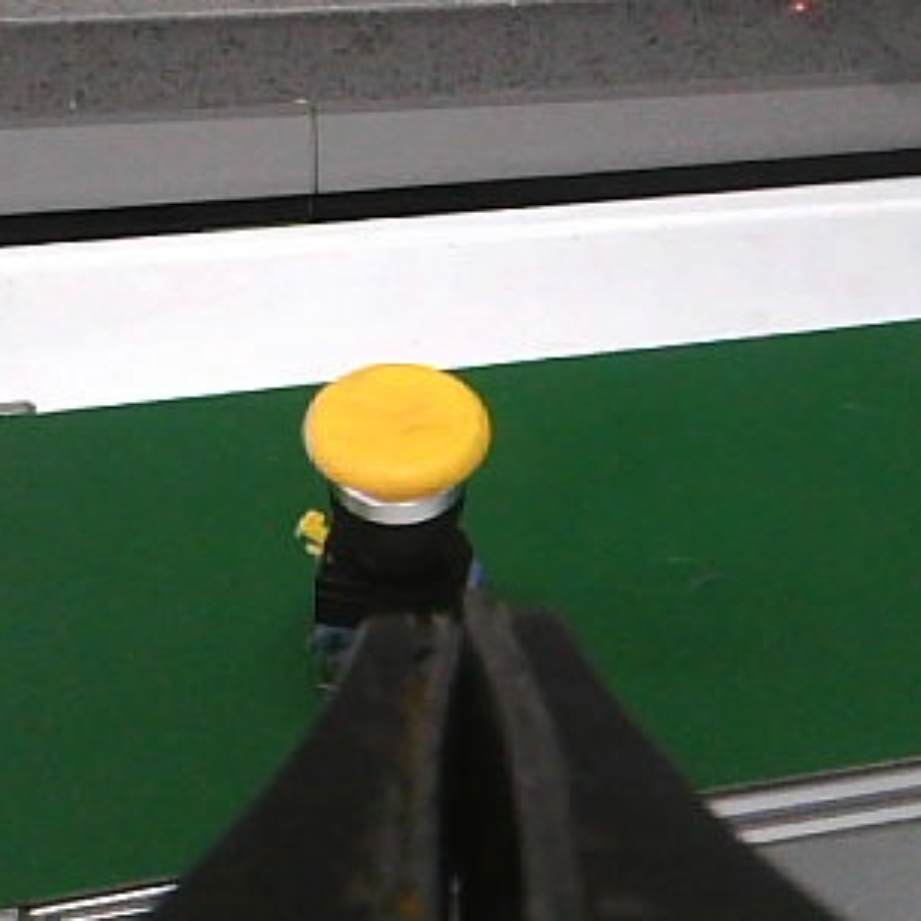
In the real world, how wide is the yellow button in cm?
roughly 3.8 cm
